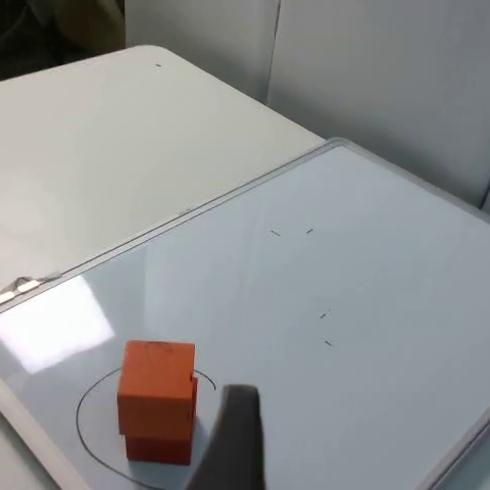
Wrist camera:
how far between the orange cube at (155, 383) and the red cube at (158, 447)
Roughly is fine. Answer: 7 cm
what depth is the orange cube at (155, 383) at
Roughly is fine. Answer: 42 cm
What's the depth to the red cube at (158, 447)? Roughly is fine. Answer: 47 cm
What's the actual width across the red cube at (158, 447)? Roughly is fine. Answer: 5 cm
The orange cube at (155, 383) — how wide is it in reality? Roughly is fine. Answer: 5 cm
